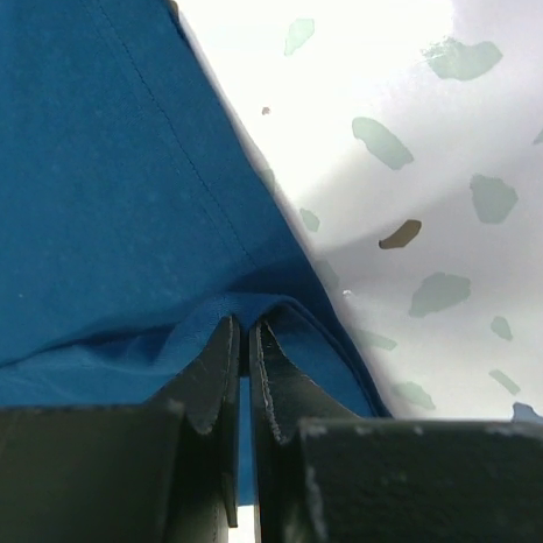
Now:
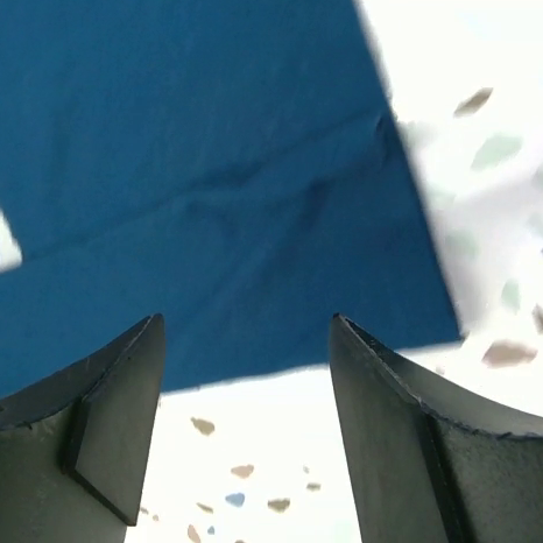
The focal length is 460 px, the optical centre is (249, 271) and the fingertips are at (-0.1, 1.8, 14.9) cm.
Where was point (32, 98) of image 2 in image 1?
out of view
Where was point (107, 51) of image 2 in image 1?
out of view
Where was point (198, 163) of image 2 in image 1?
[103, 294]
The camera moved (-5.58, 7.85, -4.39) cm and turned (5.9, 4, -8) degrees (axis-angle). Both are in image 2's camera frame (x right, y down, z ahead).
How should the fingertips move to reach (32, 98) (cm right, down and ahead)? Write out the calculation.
Match in image 1: out of view, so can't triangulate
Estimated depth ≈ 27.7 cm
Right of the camera ≈ -13.3 cm
Down from the camera ≈ -10.6 cm
Offset = (right, down, depth) − fingertips = (-13.3, -10.6, 27.7) − (-0.1, 1.8, 14.9) = (-13.2, -12.4, 12.8) cm
If I closed now, would that point be between the fingertips? no
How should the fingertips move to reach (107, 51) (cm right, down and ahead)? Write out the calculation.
Match in image 1: out of view, so can't triangulate
Estimated depth ≈ 24.6 cm
Right of the camera ≈ -7.7 cm
Down from the camera ≈ -11.9 cm
Offset = (right, down, depth) − fingertips = (-7.7, -11.9, 24.6) − (-0.1, 1.8, 14.9) = (-7.6, -13.7, 9.7) cm
If I closed now, would that point be between the fingertips? no
